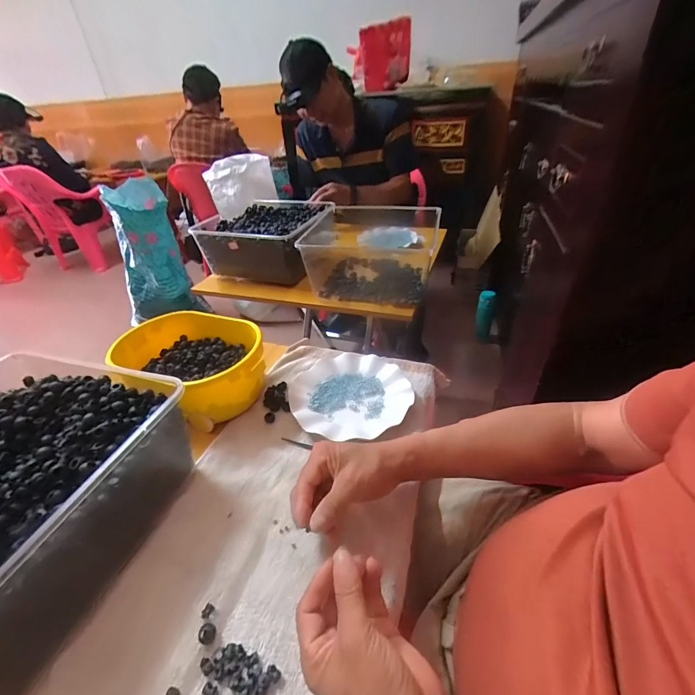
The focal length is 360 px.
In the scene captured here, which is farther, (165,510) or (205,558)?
(165,510)

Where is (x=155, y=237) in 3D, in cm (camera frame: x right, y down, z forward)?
(-74.6, -42.7, 137.6)

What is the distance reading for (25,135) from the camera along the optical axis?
6.464ft

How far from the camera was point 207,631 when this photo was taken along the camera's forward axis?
1.061ft

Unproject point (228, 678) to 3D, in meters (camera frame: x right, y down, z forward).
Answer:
(-0.102, 0.281, 0.302)

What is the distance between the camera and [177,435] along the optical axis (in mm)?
471

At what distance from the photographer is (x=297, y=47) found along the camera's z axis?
36.95 inches

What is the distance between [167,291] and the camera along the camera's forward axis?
1.543 metres

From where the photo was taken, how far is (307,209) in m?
1.026

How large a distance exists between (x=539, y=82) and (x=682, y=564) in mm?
1708

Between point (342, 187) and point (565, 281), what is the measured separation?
2.798 feet

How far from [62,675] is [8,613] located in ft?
0.246

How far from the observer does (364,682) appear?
0.241 m

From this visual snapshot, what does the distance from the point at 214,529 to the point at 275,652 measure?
14.6 centimetres

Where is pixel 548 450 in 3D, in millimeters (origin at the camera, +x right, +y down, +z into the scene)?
(235, 120, 414)

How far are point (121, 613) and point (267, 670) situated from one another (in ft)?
0.560

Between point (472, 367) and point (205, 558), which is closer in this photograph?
point (205, 558)

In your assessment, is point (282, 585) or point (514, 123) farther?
point (514, 123)

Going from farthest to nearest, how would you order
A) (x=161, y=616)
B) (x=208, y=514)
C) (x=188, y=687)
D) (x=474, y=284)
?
(x=474, y=284) → (x=208, y=514) → (x=161, y=616) → (x=188, y=687)

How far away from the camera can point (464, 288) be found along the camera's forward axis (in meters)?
1.661

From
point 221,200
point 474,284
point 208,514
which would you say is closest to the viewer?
point 208,514

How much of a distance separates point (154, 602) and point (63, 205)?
104.42 inches

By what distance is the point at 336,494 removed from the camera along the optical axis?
0.348 metres
